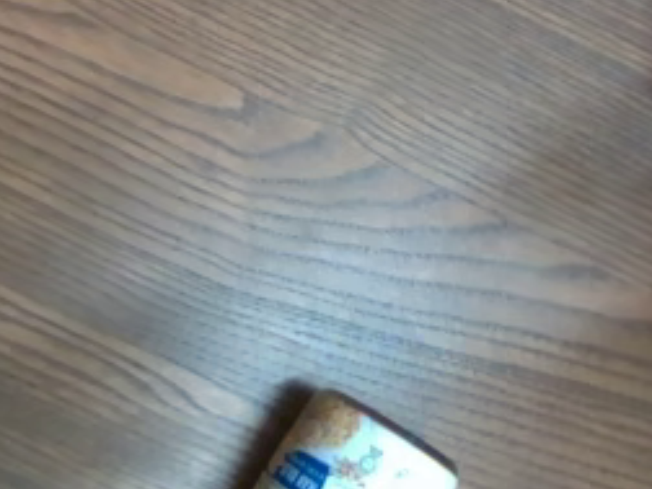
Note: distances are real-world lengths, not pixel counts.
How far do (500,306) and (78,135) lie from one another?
205mm

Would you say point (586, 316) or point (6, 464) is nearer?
point (6, 464)

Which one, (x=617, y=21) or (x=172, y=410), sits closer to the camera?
(x=172, y=410)

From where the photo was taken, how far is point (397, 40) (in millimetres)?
400

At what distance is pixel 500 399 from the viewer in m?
0.398

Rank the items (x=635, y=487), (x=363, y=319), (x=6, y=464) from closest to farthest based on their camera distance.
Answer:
1. (x=6, y=464)
2. (x=363, y=319)
3. (x=635, y=487)

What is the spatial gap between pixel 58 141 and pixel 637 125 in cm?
26.8

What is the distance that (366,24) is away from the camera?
0.397 meters

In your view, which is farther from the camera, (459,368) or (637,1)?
(637,1)

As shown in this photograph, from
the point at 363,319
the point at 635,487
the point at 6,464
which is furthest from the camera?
the point at 635,487

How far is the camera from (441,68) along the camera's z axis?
1.326 feet

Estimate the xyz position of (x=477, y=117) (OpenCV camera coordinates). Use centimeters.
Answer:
(6.7, -5.7, 40.7)

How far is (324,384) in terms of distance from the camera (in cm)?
37.7

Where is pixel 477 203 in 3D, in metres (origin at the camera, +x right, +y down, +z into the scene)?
(0.067, -0.018, 0.403)

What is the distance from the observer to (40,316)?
1.140 feet

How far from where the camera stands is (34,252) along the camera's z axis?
0.349m

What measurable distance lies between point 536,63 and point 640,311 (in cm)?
12.5

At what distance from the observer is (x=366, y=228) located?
38.8cm

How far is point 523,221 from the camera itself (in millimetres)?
408

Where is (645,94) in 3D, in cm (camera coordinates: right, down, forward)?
(14.6, -6.9, 42.9)

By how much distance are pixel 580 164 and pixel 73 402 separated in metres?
0.256

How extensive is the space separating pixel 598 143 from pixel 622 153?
12 mm

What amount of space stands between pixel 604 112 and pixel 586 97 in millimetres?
11
